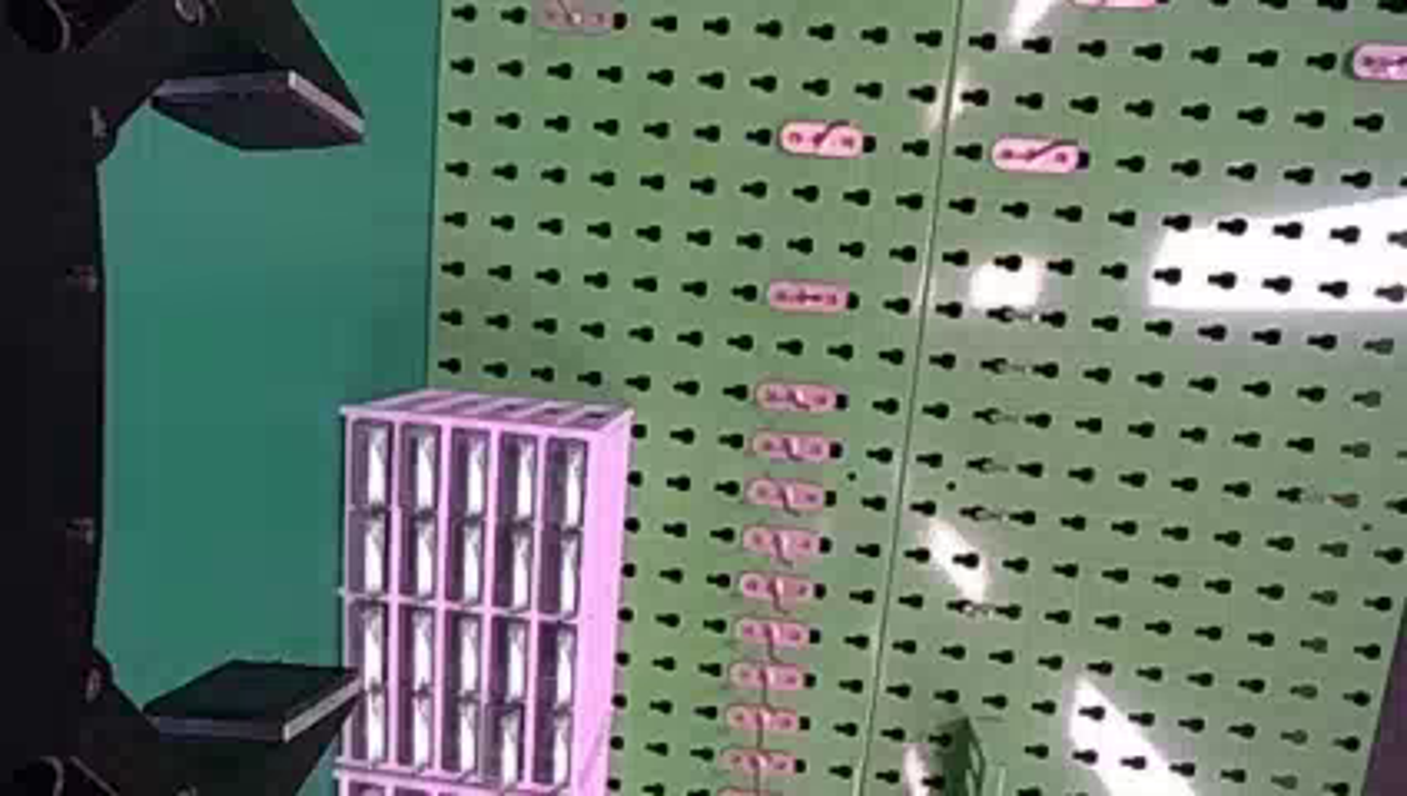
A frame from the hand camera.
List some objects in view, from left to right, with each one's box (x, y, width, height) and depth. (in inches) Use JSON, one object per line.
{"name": "pink drawer organizer", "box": [335, 391, 295, 405], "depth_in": 23.9}
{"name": "green pegboard", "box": [431, 0, 976, 796], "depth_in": 27.0}
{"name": "pink plastic hook", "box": [720, 750, 76, 26], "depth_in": 30.4}
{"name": "pink plastic hook", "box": [727, 706, 73, 27], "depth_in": 30.1}
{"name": "pink plastic hook", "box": [730, 663, 76, 30], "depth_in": 29.8}
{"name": "pink plastic hook", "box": [737, 617, 73, 33], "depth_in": 29.6}
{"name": "pink plastic hook", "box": [740, 574, 76, 33], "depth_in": 29.3}
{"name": "pink plastic hook", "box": [743, 527, 80, 37], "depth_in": 29.0}
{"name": "pink plastic hook", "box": [747, 478, 79, 36], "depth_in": 29.0}
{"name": "pink plastic hook", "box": [753, 431, 83, 33], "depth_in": 28.5}
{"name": "pink plastic hook", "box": [757, 381, 83, 34], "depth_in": 28.3}
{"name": "pink plastic hook", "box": [767, 279, 83, 36], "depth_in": 27.7}
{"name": "pink plastic hook", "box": [780, 123, 86, 36], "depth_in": 26.7}
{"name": "pink plastic hook", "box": [992, 136, 93, 40], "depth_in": 26.2}

